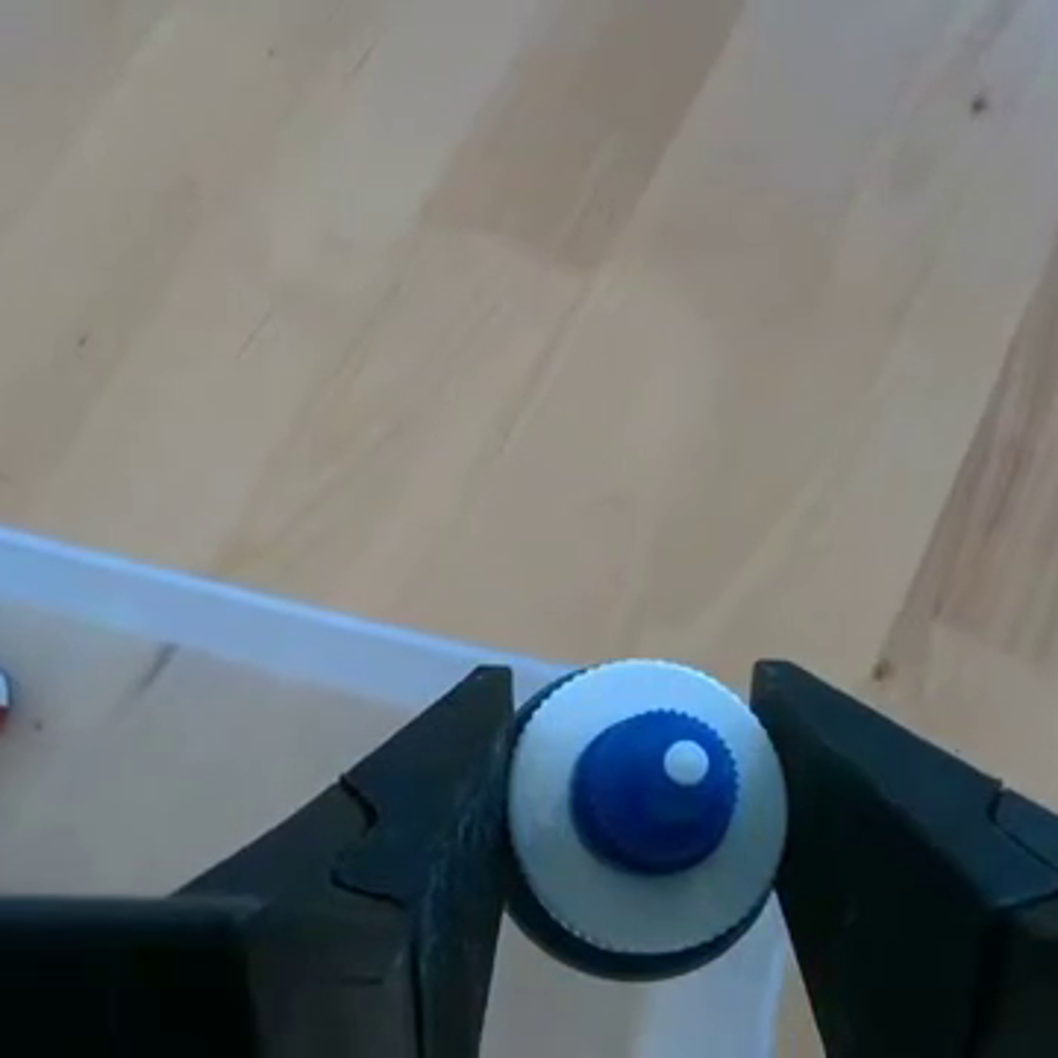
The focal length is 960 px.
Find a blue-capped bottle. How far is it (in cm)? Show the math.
Location: (645, 815)
Edge pixels: (646, 662), (646, 977)
Size in the image = 977 − 662 = 315 px
Actual size ≈ 2.9 cm
Distance = focal length × actual size ÷ size in the image = 960 × 2.9 ÷ 315 = 8.8 cm
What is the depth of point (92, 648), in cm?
20.9
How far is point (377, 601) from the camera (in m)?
0.210
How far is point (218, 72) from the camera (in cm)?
25.2
